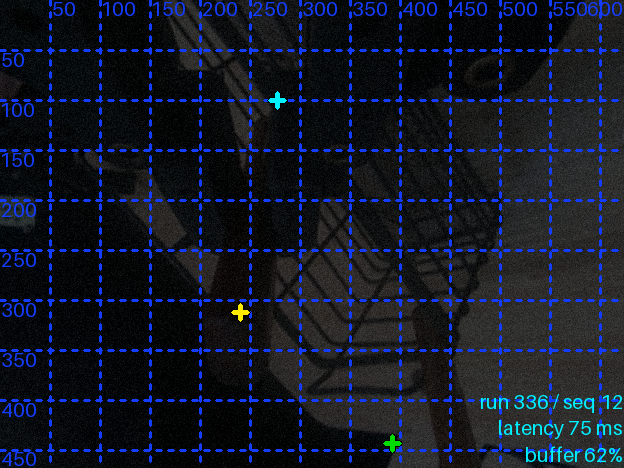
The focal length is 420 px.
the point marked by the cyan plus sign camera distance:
8.1 centimetres.
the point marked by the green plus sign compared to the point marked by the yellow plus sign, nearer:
The point marked by the yellow plus sign.
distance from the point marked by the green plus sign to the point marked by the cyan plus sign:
154.7 centimetres.
